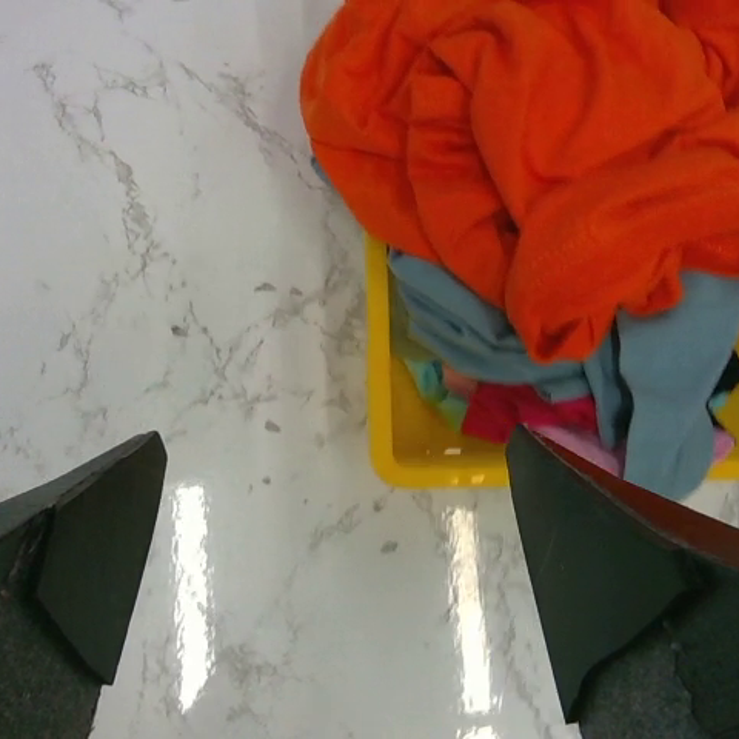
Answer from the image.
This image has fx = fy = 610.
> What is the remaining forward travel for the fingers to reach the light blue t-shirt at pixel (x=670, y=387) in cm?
I'd say 10.2 centimetres.
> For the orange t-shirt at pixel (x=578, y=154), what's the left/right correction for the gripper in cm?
Around 11.4 centimetres right.
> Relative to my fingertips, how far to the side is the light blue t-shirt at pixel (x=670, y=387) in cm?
Just about 16.6 centimetres right.
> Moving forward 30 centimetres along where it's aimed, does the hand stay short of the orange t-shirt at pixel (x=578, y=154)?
no
